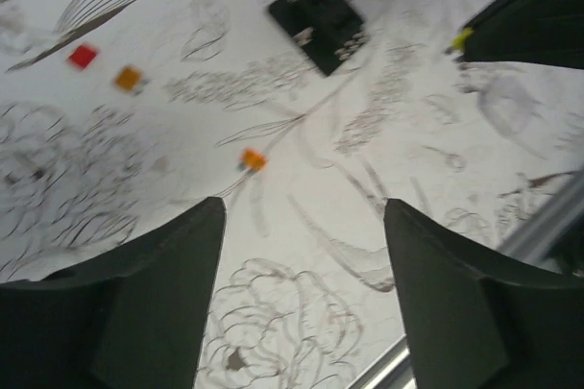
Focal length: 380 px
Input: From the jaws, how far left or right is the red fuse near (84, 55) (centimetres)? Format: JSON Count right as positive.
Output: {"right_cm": -16.2}
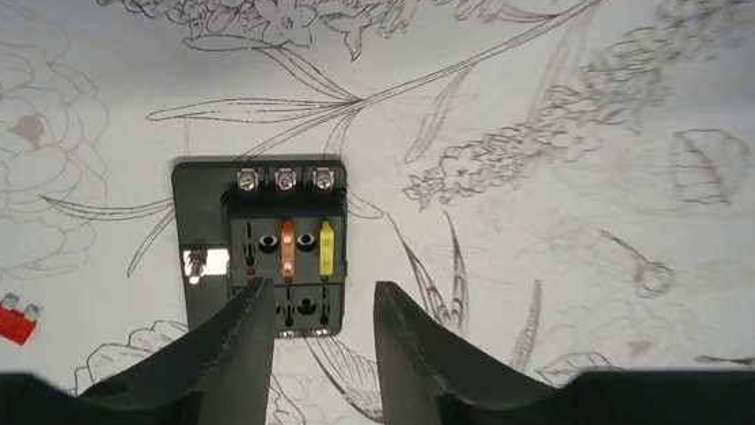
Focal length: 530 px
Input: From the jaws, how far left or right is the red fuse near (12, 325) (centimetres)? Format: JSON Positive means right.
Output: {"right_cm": -13.5}
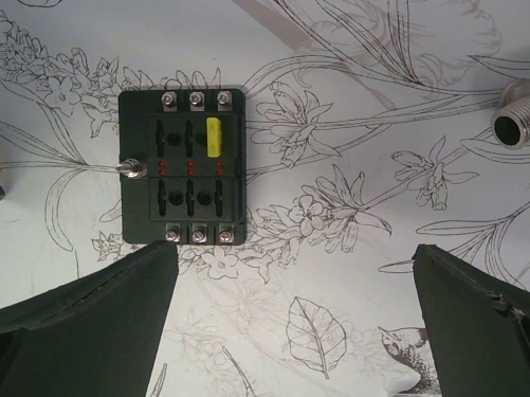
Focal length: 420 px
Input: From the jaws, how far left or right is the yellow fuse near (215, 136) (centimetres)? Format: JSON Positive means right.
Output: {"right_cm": -3.7}
